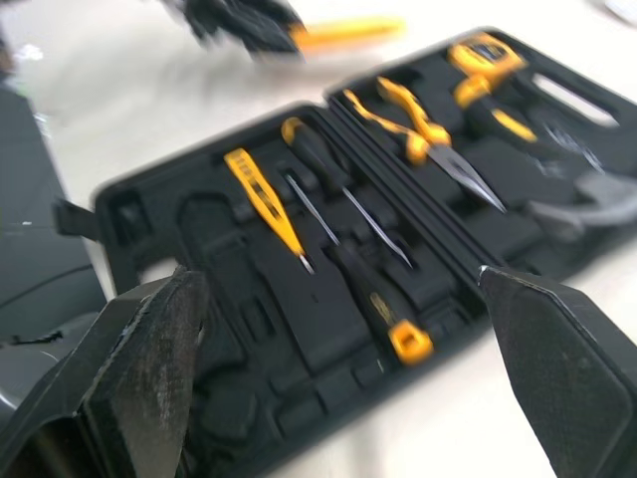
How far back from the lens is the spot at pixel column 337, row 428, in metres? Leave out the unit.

0.182

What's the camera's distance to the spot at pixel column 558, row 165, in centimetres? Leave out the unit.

26.2

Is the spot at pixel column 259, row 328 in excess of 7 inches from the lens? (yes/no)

yes

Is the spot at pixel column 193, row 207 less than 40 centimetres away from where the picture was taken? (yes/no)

yes

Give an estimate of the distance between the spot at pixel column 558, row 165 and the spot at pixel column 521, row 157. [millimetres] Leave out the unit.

24

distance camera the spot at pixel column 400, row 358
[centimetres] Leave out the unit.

20.6

